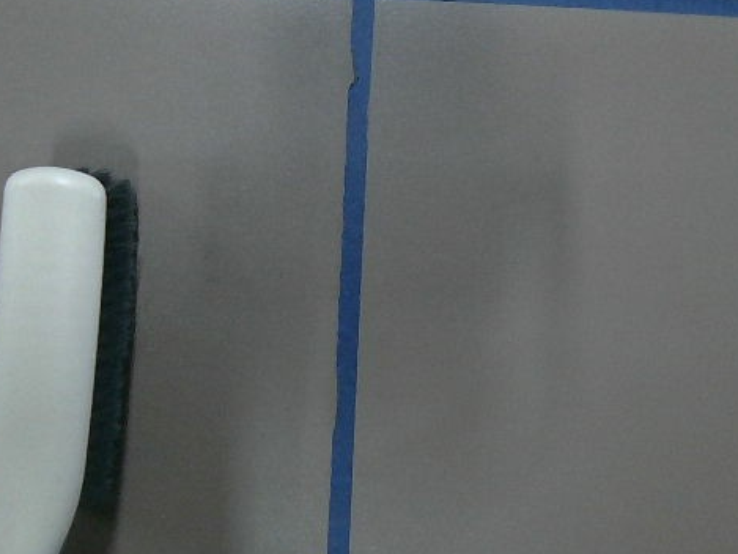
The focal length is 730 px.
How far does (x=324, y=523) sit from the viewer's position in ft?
1.103

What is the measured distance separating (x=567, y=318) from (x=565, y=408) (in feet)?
0.138

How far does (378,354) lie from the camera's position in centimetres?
33.8

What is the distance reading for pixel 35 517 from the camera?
0.915 ft

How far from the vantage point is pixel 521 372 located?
34.0 cm

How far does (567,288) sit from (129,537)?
23.3 cm

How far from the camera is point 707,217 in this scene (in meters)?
0.344

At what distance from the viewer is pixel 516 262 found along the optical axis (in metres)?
0.341

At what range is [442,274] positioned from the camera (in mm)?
339

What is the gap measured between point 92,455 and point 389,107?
21.1 cm

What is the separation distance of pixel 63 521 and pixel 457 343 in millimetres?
183

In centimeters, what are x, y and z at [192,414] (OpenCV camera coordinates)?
(-8.2, 6.4, 33.4)

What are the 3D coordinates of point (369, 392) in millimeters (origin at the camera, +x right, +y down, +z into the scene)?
(0, 54, 338)

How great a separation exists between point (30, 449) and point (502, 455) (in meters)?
0.204

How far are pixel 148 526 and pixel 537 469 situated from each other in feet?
0.598

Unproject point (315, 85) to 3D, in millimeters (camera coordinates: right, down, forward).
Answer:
(-25, -88, 338)

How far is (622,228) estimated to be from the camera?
1.124 feet

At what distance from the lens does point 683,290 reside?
1.127ft
